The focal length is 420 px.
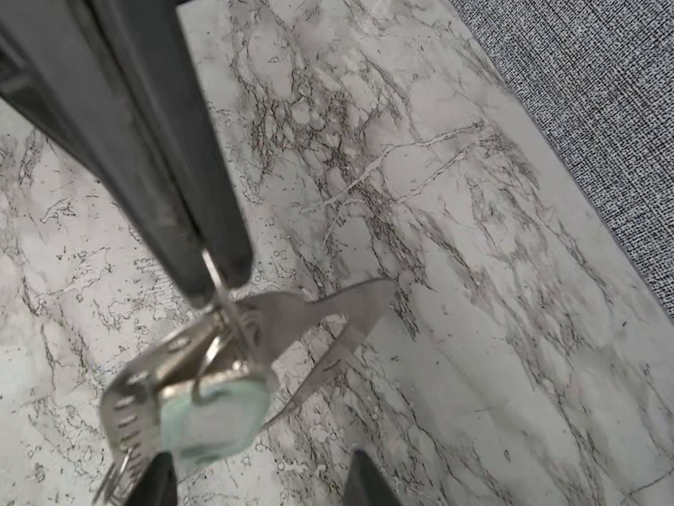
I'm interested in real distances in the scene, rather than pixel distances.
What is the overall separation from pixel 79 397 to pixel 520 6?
721 mm

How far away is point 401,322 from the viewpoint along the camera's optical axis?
412 mm

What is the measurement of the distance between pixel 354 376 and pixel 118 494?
0.195 m

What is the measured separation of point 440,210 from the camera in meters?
0.493

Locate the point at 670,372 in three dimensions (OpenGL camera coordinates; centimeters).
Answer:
(33.4, -11.3, -51.1)

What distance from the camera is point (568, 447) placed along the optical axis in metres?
0.423

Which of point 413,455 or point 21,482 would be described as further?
point 413,455

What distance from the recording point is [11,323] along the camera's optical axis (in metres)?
0.281

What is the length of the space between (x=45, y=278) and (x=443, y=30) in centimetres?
62.0

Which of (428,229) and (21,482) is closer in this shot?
(21,482)

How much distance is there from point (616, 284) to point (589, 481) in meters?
0.218

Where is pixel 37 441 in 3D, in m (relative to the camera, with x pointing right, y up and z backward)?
(-0.203, -0.120, -0.261)

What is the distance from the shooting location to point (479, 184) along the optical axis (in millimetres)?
534

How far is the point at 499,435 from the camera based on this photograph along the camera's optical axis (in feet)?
1.318

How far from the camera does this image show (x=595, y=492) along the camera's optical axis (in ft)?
1.359

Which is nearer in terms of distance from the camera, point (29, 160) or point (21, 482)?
point (21, 482)

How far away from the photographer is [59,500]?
254 millimetres
